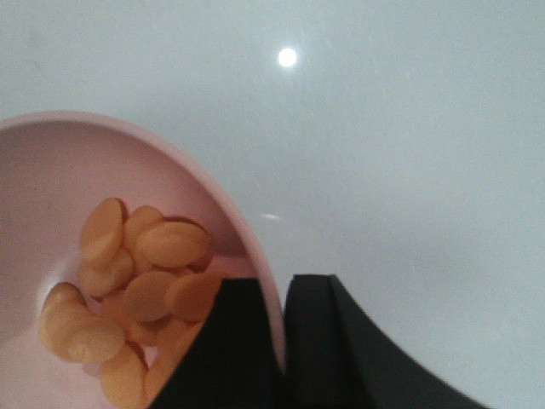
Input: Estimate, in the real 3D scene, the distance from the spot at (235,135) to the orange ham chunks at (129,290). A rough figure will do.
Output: 11 cm.
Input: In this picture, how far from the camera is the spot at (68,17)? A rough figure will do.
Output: 28 cm.
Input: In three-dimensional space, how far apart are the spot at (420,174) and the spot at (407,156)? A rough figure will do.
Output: 1 cm.
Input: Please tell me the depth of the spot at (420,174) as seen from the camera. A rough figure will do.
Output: 20 cm.
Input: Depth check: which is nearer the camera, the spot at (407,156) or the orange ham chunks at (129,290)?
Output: The orange ham chunks at (129,290).
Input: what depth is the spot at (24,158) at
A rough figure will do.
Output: 13 cm.
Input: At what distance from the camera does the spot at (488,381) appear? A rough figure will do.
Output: 18 cm.
